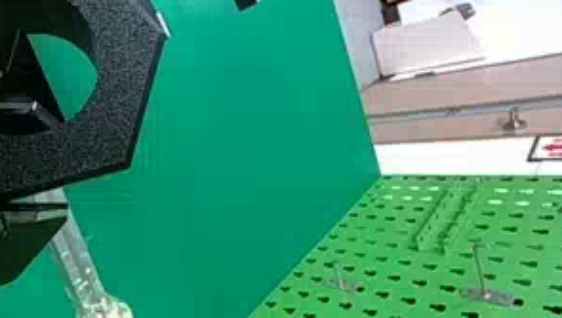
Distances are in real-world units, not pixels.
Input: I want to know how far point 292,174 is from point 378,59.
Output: 212.9 cm.
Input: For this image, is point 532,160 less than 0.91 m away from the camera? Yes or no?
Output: No.
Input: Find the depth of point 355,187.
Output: 113.7 cm.
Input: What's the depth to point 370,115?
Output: 215.6 cm.
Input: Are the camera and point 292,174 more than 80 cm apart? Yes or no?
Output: Yes.
